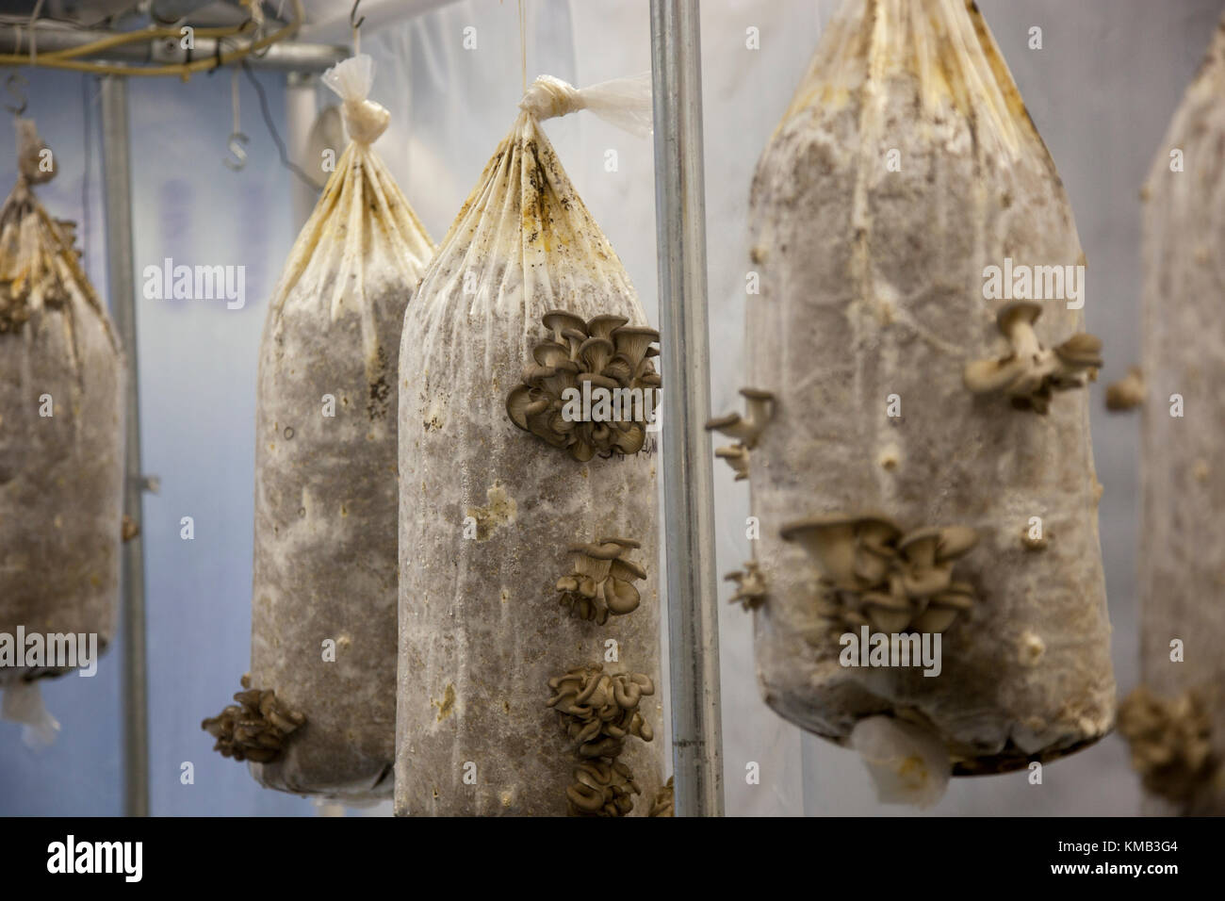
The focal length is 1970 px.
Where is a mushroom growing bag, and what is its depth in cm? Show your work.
Pixel: (329, 478)
Opposite edges: (310, 791), (359, 56)
Apparent span = sqrt((359 - 310)^2 + (791 - 56)^2) = 737 px
Actual span ≈ 71.0 cm
Depth = focal length * actual span / apparent span = 1970 * 71.0 / 737 = 189.8 cm
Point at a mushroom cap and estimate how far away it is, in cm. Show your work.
Pixel: (828, 546)
Opposite edges: (804, 520), (862, 586)
Apparent span = sqrt((862 - 804)^2 + (586 - 520)^2) = 88 px
Actual span ≈ 6.5 cm
Depth = focal length * actual span / apparent span = 1970 * 6.5 / 88 = 145.5 cm
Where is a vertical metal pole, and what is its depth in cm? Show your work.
Pixel: (133, 436)
Opposite edges: (114, 74), (138, 810)
Apparent span = sqrt((138 - 114)^2 + (810 - 74)^2) = 736 px
Actual span ≈ 84.3 cm
Depth = focal length * actual span / apparent span = 1970 * 84.3 / 736 = 225.6 cm
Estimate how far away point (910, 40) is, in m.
1.490
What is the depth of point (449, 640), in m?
1.709
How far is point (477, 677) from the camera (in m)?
1.698
